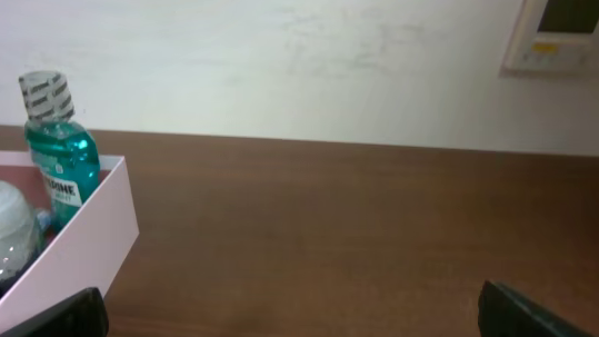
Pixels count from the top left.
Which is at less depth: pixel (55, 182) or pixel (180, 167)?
Between pixel (55, 182) and pixel (180, 167), the one closer to the camera is pixel (55, 182).
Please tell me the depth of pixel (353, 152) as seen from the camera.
Pixel (353, 152) has a depth from the camera of 23.3 inches.
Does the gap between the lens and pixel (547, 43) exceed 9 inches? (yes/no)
yes
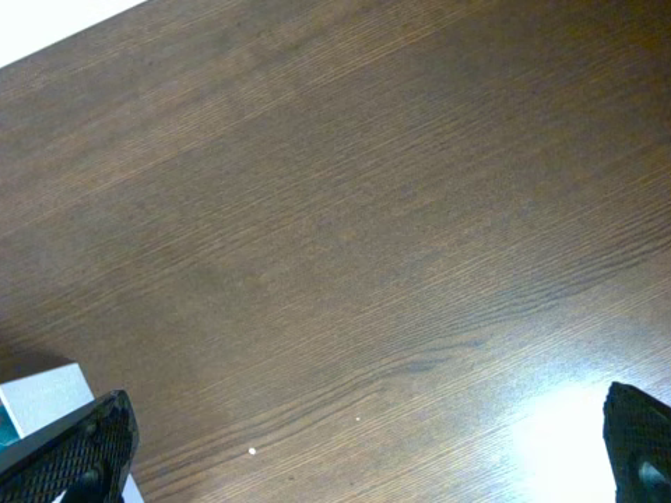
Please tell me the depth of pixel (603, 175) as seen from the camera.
Pixel (603, 175) has a depth from the camera of 15.9 inches.
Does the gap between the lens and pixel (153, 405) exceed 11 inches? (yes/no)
yes
